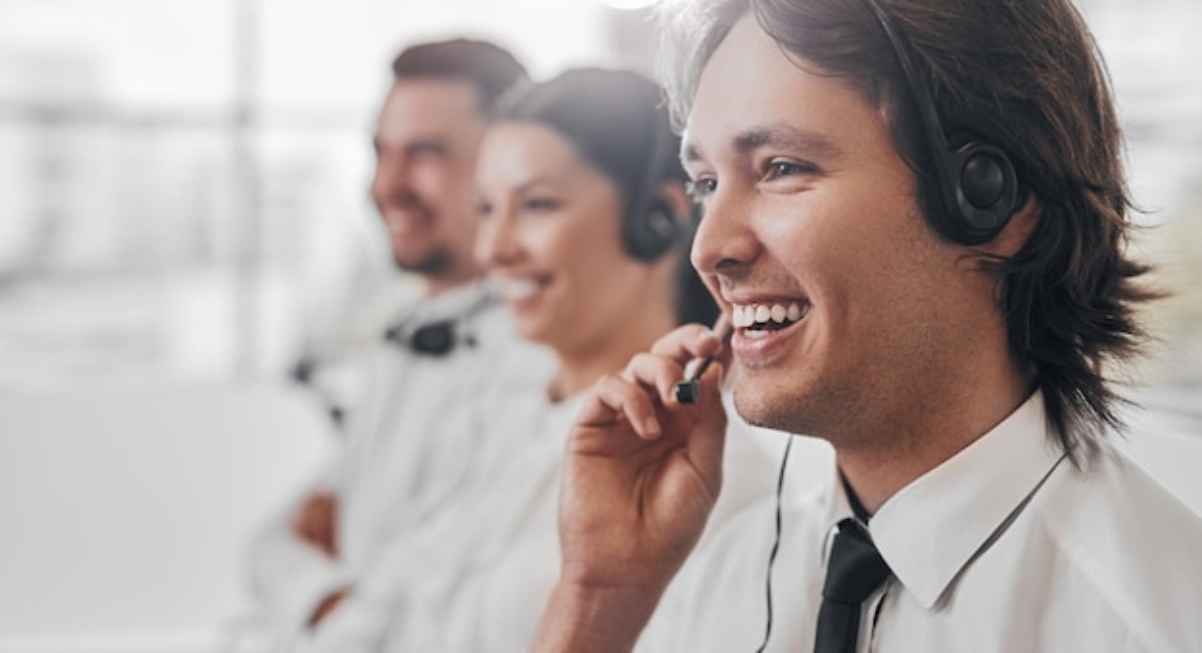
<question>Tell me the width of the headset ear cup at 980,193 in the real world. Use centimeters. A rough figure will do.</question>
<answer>Maybe 6 centimeters.</answer>
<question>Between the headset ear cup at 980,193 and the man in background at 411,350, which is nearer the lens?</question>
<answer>That would be the headset ear cup.</answer>
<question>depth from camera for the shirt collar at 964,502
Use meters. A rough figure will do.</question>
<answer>Depth: 1.23 meters.</answer>
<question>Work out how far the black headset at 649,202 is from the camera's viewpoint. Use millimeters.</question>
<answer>1684 millimeters from the camera.</answer>
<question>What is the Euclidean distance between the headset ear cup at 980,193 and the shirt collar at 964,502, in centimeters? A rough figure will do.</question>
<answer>roughly 19 centimeters</answer>
